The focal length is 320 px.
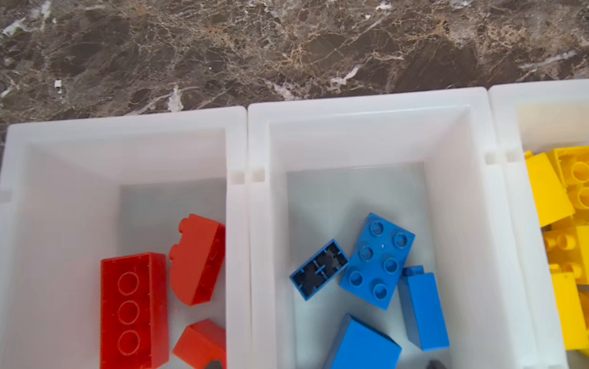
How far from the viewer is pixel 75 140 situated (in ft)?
0.56

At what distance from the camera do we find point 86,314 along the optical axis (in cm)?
19.9

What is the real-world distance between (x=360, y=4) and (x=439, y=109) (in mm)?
155

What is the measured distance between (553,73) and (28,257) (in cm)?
35.6

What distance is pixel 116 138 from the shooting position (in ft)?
0.56

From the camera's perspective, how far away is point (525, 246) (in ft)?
0.43

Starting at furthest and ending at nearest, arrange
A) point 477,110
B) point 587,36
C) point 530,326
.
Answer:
point 587,36
point 477,110
point 530,326

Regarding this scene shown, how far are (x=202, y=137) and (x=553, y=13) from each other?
0.946ft

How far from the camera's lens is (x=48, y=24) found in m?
0.29

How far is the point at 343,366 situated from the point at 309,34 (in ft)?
0.74

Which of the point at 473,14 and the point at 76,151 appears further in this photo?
the point at 473,14

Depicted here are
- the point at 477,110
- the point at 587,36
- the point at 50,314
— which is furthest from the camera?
the point at 587,36

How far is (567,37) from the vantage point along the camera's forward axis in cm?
23.9

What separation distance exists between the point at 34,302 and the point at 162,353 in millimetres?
72

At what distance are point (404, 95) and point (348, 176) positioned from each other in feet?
0.27

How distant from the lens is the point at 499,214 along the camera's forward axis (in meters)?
0.14

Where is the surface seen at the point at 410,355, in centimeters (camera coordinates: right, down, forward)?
(7.5, 10.3, 19.5)

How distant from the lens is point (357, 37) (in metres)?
0.26

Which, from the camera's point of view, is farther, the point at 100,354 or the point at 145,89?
the point at 145,89

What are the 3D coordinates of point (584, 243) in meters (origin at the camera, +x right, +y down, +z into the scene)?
(0.170, 0.032, 0.170)

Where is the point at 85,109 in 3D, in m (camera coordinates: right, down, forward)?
(-0.161, -0.054, 0.267)

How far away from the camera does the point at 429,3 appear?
0.851 ft

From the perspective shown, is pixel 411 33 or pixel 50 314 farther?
pixel 411 33
